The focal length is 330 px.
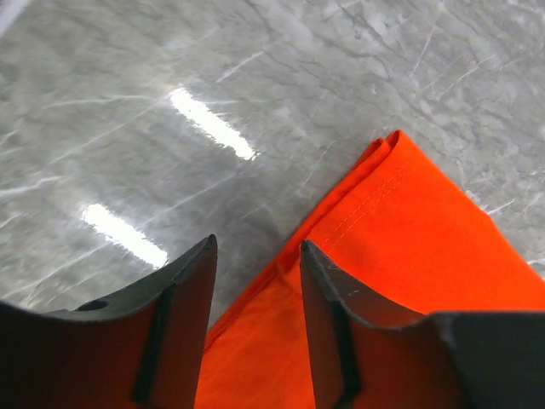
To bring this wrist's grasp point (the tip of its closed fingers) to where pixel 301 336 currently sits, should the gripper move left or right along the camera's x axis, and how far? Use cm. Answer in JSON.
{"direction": "right", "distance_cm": 2.5}

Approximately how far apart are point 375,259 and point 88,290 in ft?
0.553

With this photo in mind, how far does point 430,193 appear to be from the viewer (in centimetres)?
20.7

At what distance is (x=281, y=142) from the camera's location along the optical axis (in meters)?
0.193

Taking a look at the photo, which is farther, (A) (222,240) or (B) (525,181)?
(B) (525,181)

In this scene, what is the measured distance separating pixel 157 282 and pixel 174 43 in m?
0.137

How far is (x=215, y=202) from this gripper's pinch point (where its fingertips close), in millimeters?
52

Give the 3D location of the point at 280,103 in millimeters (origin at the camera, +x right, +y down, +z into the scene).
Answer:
(5, -59, 190)

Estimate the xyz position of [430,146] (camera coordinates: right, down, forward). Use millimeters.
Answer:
(101, -38, 210)

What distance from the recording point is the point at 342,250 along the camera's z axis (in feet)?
0.666

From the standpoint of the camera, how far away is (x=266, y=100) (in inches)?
7.41

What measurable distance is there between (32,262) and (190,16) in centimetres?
15.6

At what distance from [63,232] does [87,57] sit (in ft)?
0.302

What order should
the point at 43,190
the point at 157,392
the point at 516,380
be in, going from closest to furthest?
the point at 516,380, the point at 157,392, the point at 43,190

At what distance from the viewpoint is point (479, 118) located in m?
0.214

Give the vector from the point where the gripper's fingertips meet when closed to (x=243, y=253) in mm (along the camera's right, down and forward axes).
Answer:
(-10, 10, 47)

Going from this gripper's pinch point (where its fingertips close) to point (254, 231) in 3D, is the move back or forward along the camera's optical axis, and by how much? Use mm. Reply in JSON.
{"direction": "forward", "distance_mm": 47}

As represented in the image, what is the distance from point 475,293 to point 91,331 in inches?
9.65

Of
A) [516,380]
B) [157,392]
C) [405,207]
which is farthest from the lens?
[405,207]

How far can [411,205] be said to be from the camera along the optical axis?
0.209 meters

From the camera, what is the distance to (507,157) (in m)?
0.222

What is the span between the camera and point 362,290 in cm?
8.9

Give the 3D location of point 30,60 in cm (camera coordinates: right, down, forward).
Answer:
(-12.1, -7.3, 16.5)

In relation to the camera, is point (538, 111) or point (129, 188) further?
point (538, 111)

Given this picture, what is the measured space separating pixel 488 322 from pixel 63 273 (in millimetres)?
201

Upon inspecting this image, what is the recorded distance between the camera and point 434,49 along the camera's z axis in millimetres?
203

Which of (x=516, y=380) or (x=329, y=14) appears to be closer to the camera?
(x=516, y=380)
